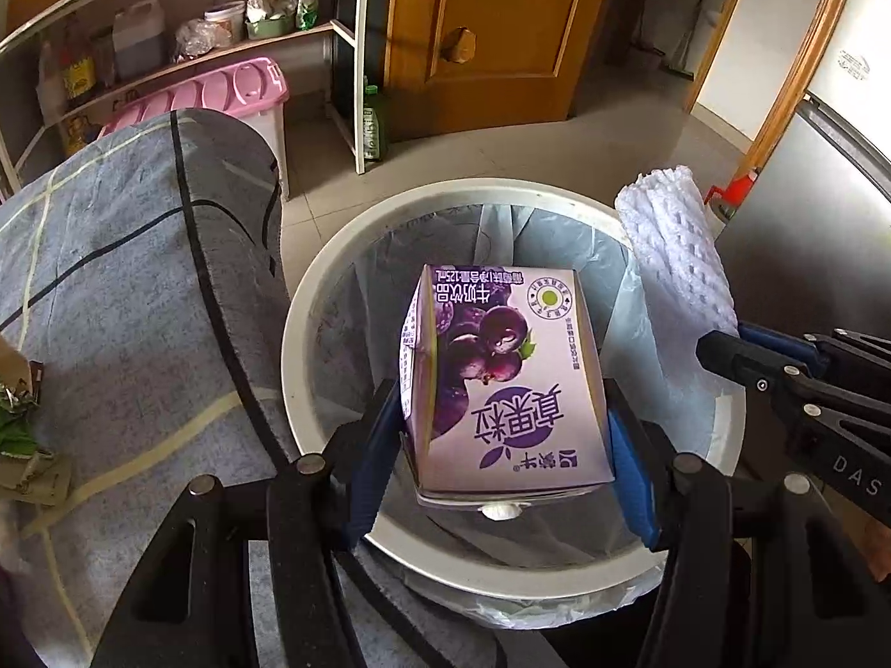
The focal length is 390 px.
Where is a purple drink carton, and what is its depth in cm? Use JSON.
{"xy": [499, 372], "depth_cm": 10.4}
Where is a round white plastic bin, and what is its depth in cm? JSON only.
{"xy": [453, 571], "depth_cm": 10.9}
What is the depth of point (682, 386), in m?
0.170
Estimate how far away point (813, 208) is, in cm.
43.3
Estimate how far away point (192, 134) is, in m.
0.252
